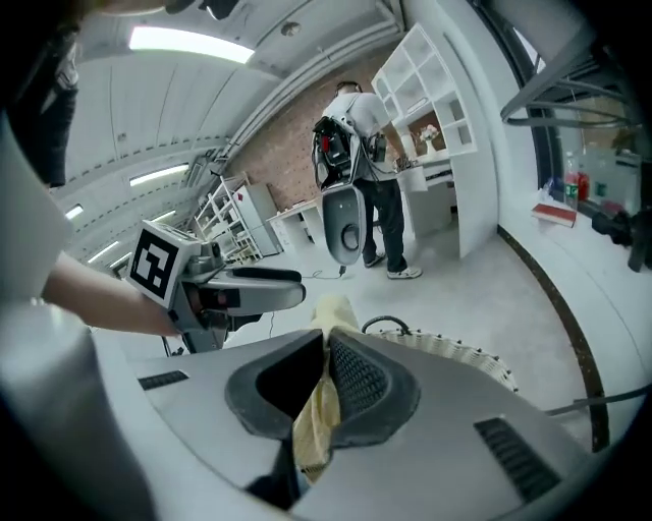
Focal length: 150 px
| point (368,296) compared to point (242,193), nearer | Point (368,296). |
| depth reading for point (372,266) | 1.4 m. |
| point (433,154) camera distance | 1.2 m. |
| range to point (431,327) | 0.7 m. |
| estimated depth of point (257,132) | 2.5 m. |
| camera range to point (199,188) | 3.8 m. |
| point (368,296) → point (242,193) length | 2.9 m. |
